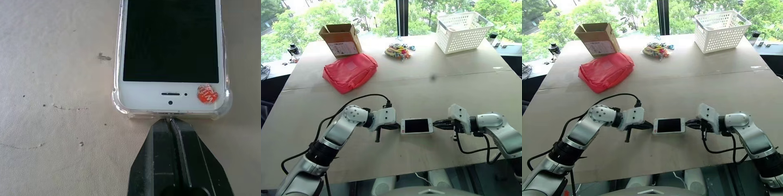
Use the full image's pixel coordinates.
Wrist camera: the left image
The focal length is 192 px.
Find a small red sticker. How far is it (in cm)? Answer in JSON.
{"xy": [207, 93], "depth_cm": 10.0}
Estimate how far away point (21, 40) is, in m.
0.117
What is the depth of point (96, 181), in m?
0.095
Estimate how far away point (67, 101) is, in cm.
10.6
